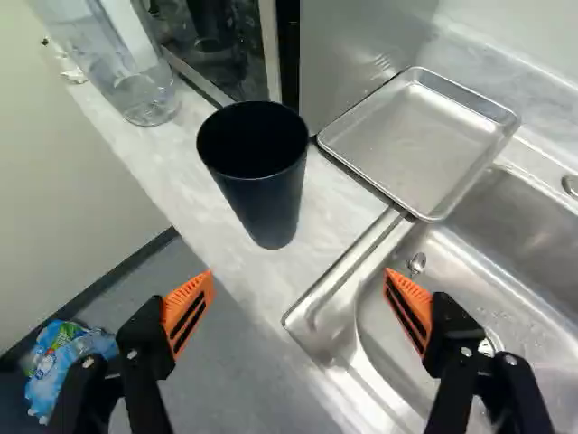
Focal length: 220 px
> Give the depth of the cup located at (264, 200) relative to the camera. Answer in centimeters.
roughly 18.0 cm
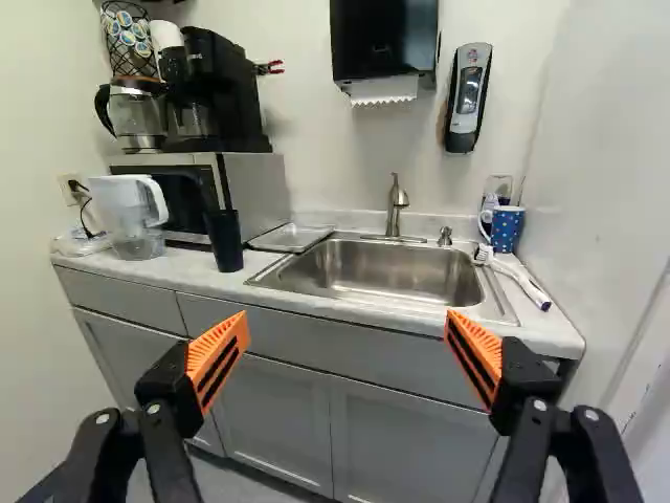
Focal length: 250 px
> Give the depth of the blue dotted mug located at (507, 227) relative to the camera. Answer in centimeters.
roughly 78.2 cm
